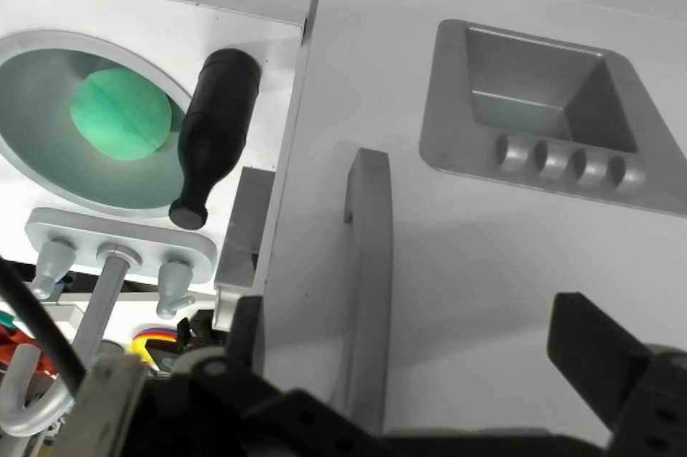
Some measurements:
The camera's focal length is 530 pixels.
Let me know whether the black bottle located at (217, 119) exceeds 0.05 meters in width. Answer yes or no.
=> No.
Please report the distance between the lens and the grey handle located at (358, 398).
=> 0.154 meters.
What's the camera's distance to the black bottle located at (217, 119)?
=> 0.263 meters.
